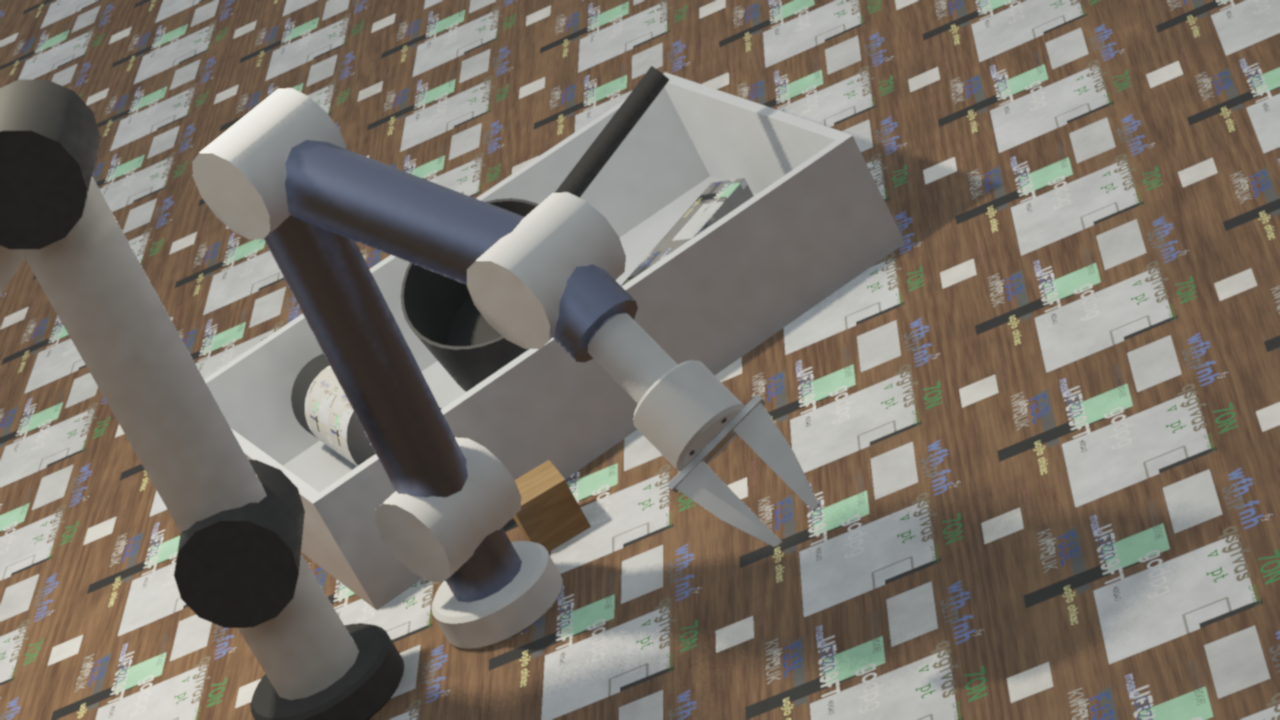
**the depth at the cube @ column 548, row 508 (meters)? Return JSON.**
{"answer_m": 3.05}

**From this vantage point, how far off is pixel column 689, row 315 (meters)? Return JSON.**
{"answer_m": 3.18}

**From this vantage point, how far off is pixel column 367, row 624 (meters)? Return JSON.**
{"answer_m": 3.02}

